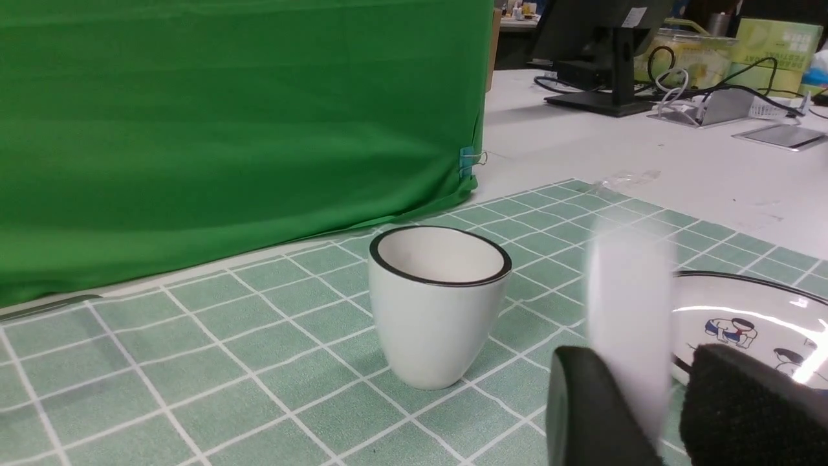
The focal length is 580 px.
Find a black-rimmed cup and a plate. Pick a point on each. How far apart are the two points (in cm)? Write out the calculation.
Black-rimmed cup: pixel (438, 267), depth ≈ 34.0 cm
Plate: pixel (746, 312), depth ≈ 43.5 cm
Difference across the image ≈ 23.4 cm
Depth difference = 43.5 - 34.0 = 9.5 cm
Total distance = sqrt(difference across the image^2 + depth difference^2) = sqrt(23.4^2 + 9.5^2) = 25.3 cm
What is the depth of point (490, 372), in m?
0.349
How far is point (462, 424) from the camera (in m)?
0.305
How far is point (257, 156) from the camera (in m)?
0.450
